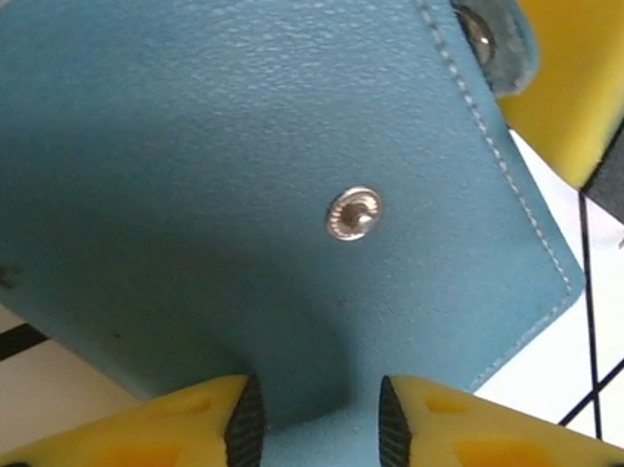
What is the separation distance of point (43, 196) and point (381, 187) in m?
0.046

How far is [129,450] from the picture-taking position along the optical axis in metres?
0.073

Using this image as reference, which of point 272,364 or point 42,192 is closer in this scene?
point 42,192

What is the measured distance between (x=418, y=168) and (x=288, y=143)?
2.2 centimetres

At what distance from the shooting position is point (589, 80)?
75 millimetres

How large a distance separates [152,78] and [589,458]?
0.065 m

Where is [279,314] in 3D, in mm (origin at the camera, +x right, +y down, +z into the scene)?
(-5, 12, 90)

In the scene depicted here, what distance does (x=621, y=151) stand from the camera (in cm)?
7.8

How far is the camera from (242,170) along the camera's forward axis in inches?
3.01

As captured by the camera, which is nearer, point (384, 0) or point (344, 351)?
point (384, 0)

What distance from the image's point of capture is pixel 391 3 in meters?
0.073

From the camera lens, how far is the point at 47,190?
2.71 inches

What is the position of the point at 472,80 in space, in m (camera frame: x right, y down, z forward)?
(0.023, -0.022, 0.083)

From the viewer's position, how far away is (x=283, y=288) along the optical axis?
8.8cm

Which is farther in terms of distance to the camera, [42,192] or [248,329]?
[248,329]

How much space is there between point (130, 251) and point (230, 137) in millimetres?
20

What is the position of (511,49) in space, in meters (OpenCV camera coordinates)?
(0.029, -0.027, 0.082)

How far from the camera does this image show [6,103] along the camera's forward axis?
0.063 metres

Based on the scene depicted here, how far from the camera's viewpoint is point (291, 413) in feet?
0.331

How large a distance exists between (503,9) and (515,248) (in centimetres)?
4.2
